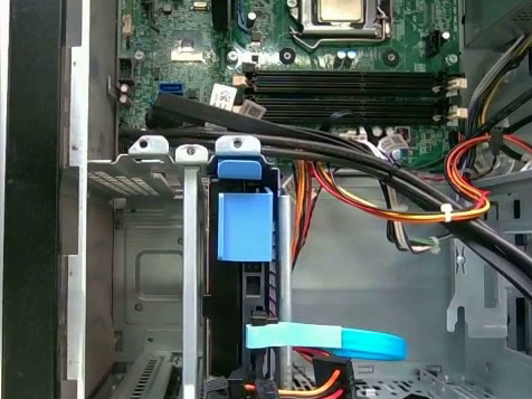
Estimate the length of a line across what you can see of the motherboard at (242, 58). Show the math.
True size ≈ 24.1 cm
Opposite edges: (120, 58), (458, 58)
Size in pixels = 458 - 120 = 338 px
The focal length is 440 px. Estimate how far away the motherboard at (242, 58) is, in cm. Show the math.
Depth = focal length × true size / size in pixels = 440 × 24.1 / 338 = 31.4 cm
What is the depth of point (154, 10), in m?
0.313
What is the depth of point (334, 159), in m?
0.248
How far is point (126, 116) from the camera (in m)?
0.310
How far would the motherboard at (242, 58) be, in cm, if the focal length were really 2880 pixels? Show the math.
Depth = focal length × true size / size in pixels = 2880 × 24.1 / 338 = 205.3 cm
